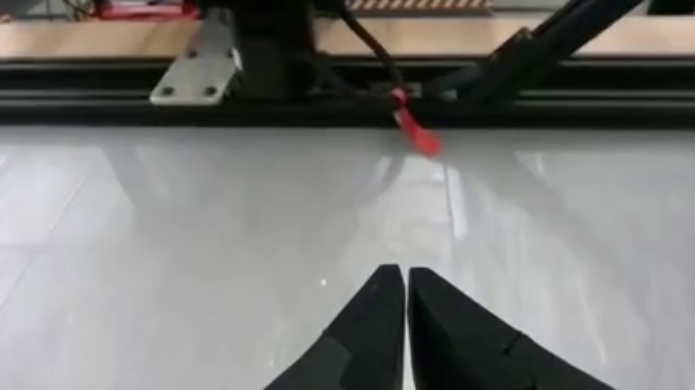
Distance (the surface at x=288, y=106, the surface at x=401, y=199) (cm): 10.6
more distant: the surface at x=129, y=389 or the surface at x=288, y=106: surface at x=288, y=106
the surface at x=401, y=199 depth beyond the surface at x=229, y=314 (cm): 5.3
